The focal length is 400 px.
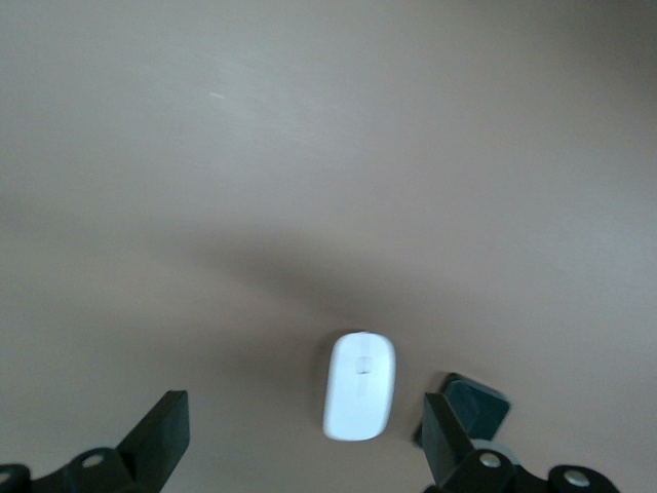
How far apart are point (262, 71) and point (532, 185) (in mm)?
267

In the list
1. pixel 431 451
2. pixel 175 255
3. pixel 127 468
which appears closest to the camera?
pixel 127 468

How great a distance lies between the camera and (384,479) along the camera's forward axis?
41.6 cm

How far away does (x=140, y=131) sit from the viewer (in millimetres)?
331

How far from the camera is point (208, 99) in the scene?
0.332m

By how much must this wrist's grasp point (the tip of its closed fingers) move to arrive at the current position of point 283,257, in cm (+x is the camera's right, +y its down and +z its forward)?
(-3.3, -5.7, 19.9)

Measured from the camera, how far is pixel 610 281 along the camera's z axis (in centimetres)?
40.3

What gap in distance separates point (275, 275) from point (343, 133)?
141 mm

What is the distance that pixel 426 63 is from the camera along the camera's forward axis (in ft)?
1.130

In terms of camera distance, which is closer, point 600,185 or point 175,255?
point 175,255

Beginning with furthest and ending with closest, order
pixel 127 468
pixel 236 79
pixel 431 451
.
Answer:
pixel 236 79 > pixel 431 451 > pixel 127 468

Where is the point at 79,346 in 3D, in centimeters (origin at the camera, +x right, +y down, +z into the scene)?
(-22.9, 8.7, 35.8)

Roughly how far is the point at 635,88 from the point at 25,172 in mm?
547

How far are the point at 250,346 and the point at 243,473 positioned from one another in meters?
0.137

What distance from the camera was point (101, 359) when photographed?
1.189 feet

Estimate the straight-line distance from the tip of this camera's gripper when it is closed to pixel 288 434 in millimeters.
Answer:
263

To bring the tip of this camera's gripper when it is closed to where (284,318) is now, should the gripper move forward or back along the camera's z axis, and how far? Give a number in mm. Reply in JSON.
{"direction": "forward", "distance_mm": 209}

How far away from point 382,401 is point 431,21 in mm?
346

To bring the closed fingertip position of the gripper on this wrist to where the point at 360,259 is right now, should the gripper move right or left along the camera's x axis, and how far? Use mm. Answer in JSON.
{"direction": "right", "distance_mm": 37}

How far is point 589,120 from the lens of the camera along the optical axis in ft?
1.212

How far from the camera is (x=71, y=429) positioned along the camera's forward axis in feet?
1.217

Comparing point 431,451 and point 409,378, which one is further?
point 409,378

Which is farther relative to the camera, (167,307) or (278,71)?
(167,307)

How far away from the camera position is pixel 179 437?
143 mm

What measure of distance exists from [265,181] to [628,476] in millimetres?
517

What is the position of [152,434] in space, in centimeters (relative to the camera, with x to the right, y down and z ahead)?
(-5.5, 5.6, 12.1)

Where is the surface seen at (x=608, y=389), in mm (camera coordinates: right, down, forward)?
(299, 150, 427)
